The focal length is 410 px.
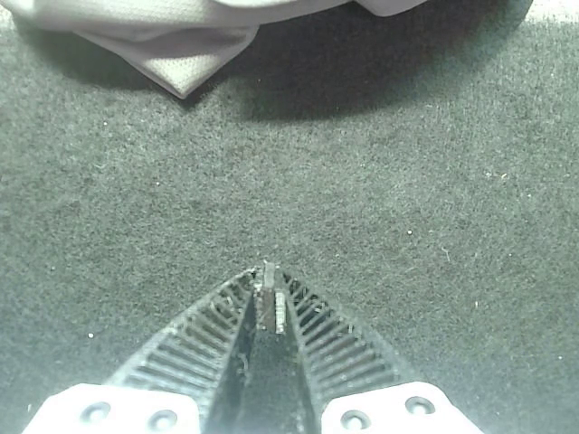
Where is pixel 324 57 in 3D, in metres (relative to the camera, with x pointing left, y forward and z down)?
(-0.015, 0.159, -0.059)

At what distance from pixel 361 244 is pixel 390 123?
0.048m

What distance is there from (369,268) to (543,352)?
0.067 metres

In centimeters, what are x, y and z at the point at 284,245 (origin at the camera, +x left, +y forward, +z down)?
(0.0, 14.8, 1.2)

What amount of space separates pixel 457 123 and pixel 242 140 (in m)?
0.081

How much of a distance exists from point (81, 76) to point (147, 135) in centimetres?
3.4

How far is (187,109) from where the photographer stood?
0.154m

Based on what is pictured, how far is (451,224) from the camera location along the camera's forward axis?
0.151 m

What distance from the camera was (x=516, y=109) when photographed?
15.8 cm

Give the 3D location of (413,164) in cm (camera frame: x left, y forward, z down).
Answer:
(-4.8, 15.4, -1.8)

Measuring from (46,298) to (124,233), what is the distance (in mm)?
34

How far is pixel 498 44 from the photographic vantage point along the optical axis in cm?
16.2

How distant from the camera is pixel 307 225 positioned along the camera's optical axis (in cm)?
14.9

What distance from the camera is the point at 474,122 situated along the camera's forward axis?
157mm

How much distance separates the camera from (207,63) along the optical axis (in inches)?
5.82

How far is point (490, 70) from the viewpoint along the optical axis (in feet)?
0.525

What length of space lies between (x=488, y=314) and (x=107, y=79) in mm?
163

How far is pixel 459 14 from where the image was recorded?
0.163 m
